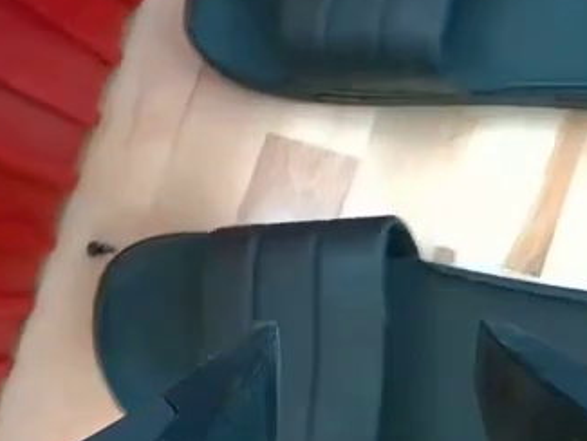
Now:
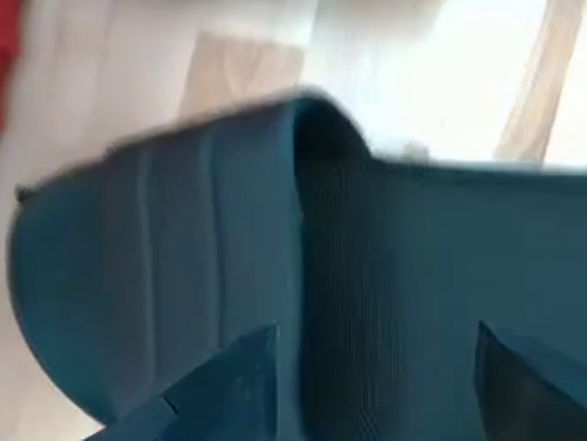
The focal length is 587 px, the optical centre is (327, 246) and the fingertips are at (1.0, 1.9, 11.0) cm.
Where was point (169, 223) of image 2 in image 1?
[270, 302]
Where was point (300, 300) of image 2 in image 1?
[382, 376]
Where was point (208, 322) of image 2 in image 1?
[304, 388]
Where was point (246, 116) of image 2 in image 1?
[343, 223]
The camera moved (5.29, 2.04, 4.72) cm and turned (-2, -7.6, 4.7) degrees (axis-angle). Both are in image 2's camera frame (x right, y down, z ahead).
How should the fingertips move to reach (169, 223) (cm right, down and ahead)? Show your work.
Same point in image 1: (270, 302)
Lens distortion: small
With the camera's turn undone = (270, 302) rotated by (2, 7.6, -4.7) degrees = (352, 282)
Disparity in x = 352 - 169 = 183 px
Pixels from centre = 352 - 327 = 25 px
Depth = (focal length * move right - pixels from centre * move ahead) / disparity = (587 * 5.29 - 25 * 4.72) / 183 = (3105.23 - 118) / 183 = 2987.23 / 183 = 16.3 cm
Right of the camera = (x - centre x) * depth / focal length = (169 - 327) * 16.3 / 587 = -4.4 cm
Down from the camera = (y - centre y) * depth / focal length = (223 - 246) * 16.3 / 587 = -0.6 cm
From the fingertips = (right, down, depth) - fingertips = (-4.4, -0.6, 16.3) - (1.0, 1.9, 11.0) = (-5.4, -2.5, 5.3) cm
Would closing now pinch that exact spot? no
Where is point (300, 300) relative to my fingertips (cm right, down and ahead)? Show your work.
Same point in image 1: (382, 376)
Lens distortion: small
With the camera's turn undone = (382, 376) rotated by (2, 7.6, -4.7) degrees = (471, 349)
Disparity in x = 471 - 300 = 171 px
Pixels from centre = 471 - 327 = 144 px
Depth = (focal length * move right - pixels from centre * move ahead) / disparity = (587 * 5.29 - 144 * 4.72) / 171 = (3105.23 - 679.68) / 171 = 2425.55 / 171 = 14.2 cm
Right of the camera = (x - centre x) * depth / focal length = (300 - 327) * 14.2 / 587 = -0.7 cm
Down from the camera = (y - centre y) * depth / focal length = (300 - 246) * 14.2 / 587 = 1.3 cm
From the fingertips = (right, down, depth) - fingertips = (-0.7, 1.3, 14.2) - (1.0, 1.9, 11.0) = (-1.7, -0.6, 3.2) cm
Would closing now pinch that exact spot? no
